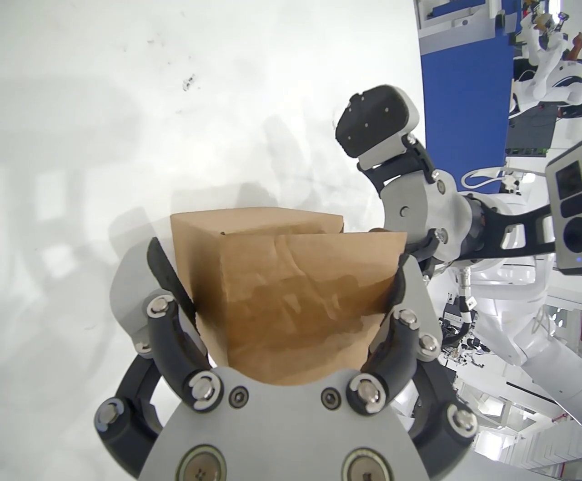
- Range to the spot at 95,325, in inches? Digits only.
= 4.9
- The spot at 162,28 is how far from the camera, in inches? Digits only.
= 4.5
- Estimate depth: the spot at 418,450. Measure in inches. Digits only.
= 2.1
